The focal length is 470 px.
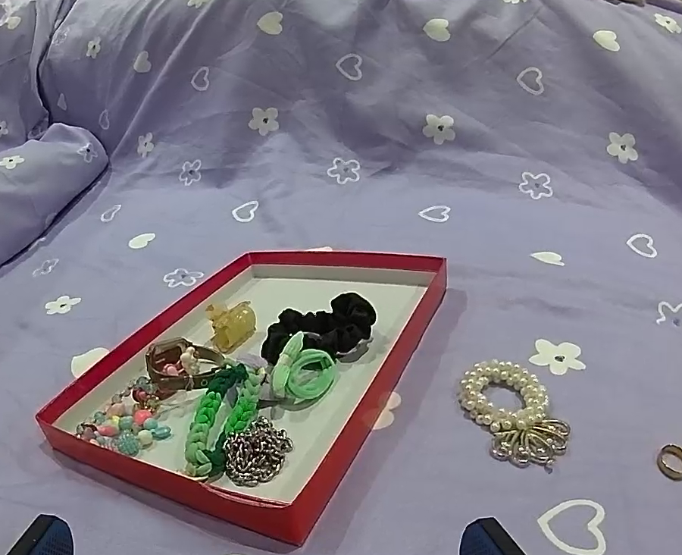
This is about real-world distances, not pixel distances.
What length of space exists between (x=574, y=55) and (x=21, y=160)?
2.780 ft

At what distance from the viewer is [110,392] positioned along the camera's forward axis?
31.0cm

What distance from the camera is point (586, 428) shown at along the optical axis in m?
0.241

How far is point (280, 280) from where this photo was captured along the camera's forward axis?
468 mm

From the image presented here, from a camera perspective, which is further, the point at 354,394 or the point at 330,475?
the point at 354,394

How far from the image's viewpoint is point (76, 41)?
72.5 cm

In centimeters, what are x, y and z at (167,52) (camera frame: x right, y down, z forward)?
(-25.7, -38.1, 66.3)

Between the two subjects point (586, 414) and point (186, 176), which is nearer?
point (586, 414)

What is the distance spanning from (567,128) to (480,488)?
1.654 ft

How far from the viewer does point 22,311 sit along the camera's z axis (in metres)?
0.449

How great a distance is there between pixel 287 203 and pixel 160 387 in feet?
1.095

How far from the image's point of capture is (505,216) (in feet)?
1.653

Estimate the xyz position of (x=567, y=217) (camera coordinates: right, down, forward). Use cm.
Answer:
(26.2, -8.1, 49.5)

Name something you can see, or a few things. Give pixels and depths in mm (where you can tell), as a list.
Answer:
- small brown ring (673, 460)
- pearl bracelet (507, 399)
- red tray (373, 395): 253 mm
- silver chain (257, 450)

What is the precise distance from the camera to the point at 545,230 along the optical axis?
0.477 m

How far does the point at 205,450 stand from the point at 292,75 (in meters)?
0.540

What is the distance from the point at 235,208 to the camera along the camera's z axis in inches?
23.83

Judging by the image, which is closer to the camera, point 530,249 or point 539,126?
point 530,249
